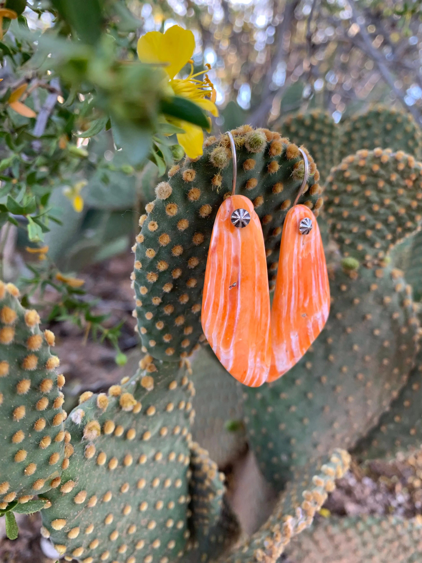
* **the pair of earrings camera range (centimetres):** 11
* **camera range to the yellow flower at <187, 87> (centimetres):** 10
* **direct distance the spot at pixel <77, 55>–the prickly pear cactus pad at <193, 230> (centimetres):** 6
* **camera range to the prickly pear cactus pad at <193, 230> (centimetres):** 11
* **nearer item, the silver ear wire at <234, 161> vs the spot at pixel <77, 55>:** spot at pixel <77, 55>
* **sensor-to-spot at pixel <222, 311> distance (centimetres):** 11
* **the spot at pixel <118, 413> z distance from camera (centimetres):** 13
